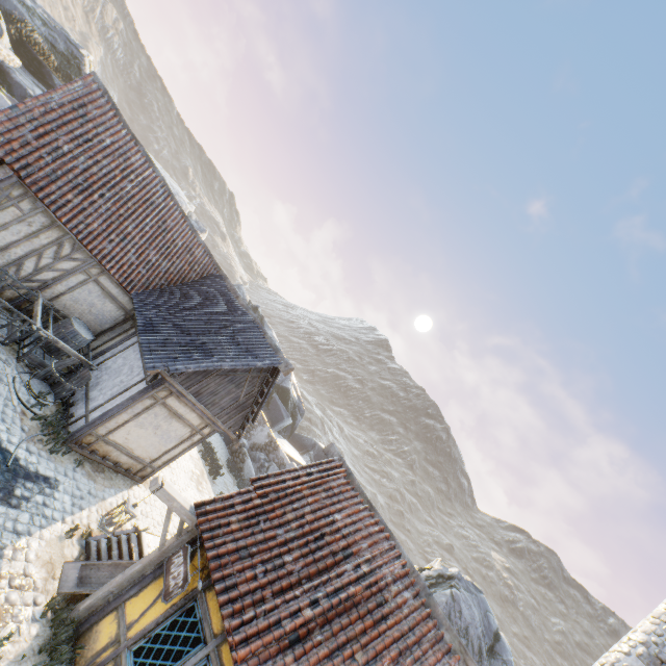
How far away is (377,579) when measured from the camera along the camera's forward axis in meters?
6.50

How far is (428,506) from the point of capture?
254 feet

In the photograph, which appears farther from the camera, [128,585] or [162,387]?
[162,387]

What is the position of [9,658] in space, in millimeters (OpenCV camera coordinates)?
(-4946, 4978, 5098)

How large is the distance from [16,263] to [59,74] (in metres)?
23.9

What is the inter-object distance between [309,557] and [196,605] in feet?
6.87

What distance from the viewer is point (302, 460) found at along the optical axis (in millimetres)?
27062

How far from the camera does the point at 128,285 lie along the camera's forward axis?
37.2 feet

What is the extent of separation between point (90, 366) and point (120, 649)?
7.46 m

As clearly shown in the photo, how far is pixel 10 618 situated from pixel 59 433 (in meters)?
4.36

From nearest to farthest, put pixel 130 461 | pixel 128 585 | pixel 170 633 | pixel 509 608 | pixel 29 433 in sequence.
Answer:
pixel 170 633
pixel 128 585
pixel 29 433
pixel 130 461
pixel 509 608

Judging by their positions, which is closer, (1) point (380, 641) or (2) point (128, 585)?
(1) point (380, 641)

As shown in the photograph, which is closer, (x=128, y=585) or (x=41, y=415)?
(x=128, y=585)

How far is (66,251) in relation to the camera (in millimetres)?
10016

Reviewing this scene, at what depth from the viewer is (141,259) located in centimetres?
1184

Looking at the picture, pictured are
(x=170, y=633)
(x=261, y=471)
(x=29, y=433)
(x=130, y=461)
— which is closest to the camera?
(x=170, y=633)

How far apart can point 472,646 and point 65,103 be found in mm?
21068

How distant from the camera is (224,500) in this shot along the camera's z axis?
687 centimetres

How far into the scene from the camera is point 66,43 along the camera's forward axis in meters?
22.9

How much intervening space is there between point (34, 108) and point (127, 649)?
12617 millimetres

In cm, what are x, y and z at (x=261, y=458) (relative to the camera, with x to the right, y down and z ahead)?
(-461, 810, 2152)

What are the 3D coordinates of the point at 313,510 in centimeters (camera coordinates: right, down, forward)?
(-43, 394, 739)

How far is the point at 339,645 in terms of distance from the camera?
18.2ft
